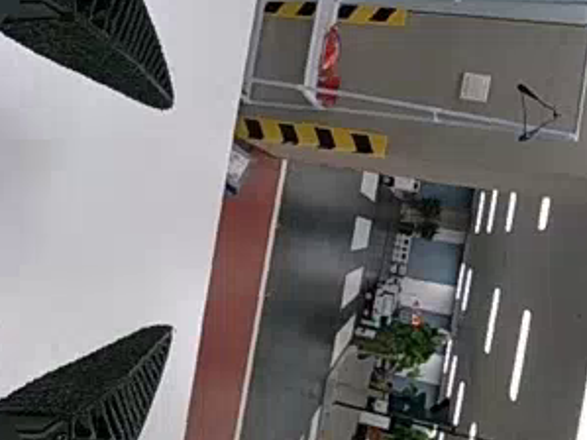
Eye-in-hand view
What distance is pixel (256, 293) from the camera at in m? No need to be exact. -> 3.1 m
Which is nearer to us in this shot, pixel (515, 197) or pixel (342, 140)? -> pixel (342, 140)
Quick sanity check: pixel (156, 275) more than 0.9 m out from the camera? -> no
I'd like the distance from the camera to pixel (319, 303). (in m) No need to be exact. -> 4.9 m
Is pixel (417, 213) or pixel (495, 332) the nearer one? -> pixel (495, 332)
